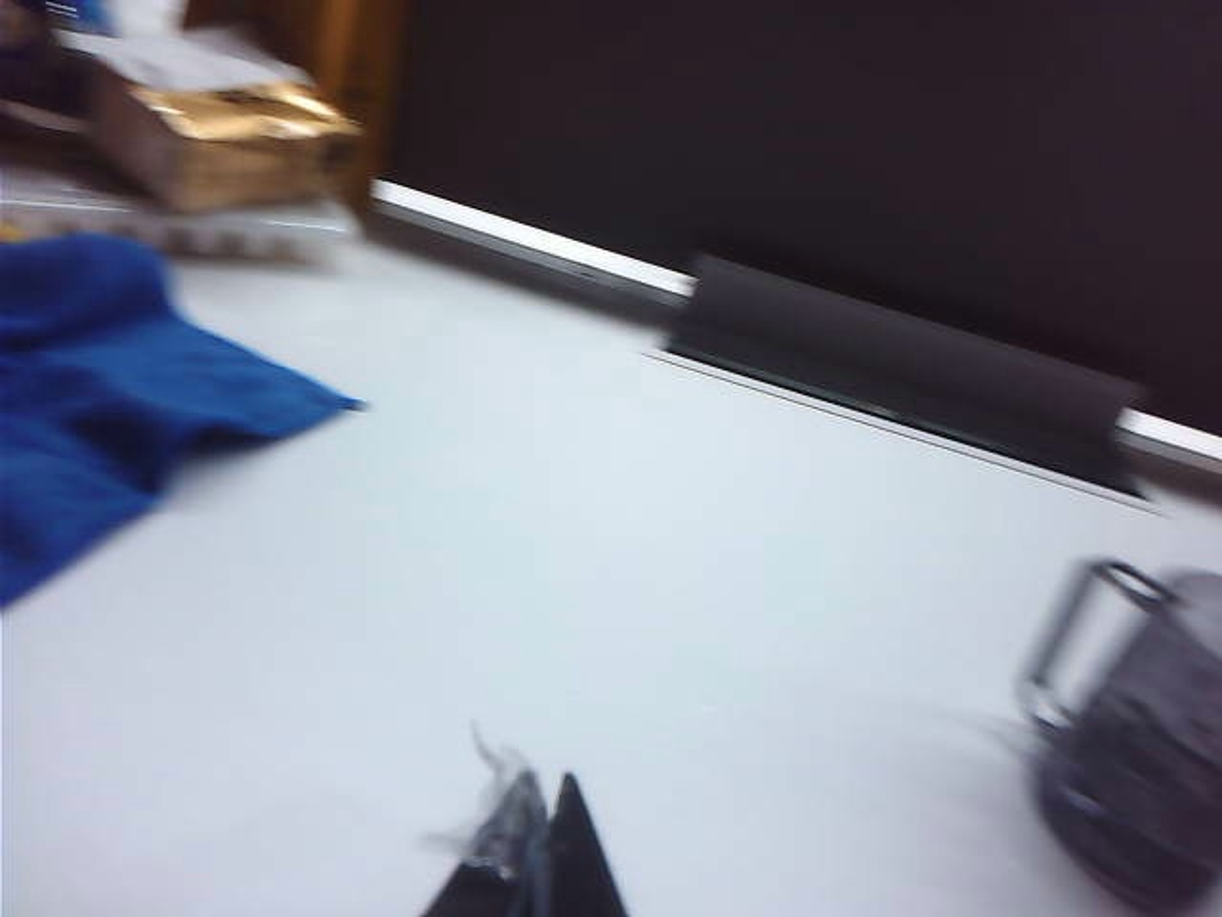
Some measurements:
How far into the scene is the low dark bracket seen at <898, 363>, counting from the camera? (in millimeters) Estimated at 699 millimeters.
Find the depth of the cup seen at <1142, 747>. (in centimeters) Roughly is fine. About 29 centimeters.
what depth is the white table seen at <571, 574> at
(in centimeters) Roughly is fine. 39 centimeters or so.
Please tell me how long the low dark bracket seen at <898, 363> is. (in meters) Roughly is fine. I'd say 0.36 meters.
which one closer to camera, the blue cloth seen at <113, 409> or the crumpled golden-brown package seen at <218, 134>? The nearer one is the blue cloth.
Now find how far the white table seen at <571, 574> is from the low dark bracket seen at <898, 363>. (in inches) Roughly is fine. 16 inches or so.
